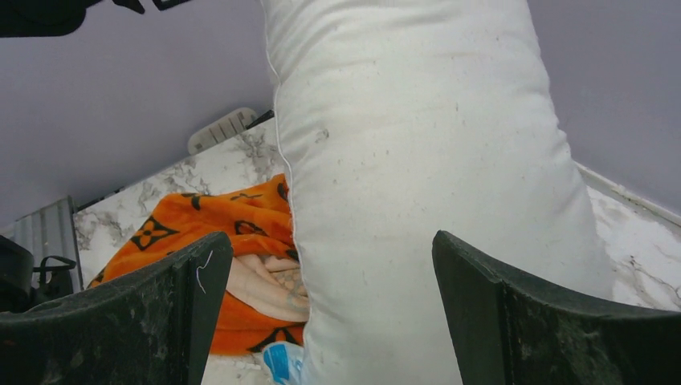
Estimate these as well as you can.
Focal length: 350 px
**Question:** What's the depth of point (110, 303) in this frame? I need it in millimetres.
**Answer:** ~74 mm

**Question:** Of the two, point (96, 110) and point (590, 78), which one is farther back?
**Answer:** point (96, 110)

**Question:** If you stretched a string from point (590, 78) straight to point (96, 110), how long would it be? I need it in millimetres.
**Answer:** ~804 mm

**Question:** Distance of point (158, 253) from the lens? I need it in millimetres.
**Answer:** ~475 mm

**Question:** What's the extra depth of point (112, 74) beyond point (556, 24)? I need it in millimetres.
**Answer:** ~119 mm

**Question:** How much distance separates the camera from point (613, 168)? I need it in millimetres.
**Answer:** ~521 mm

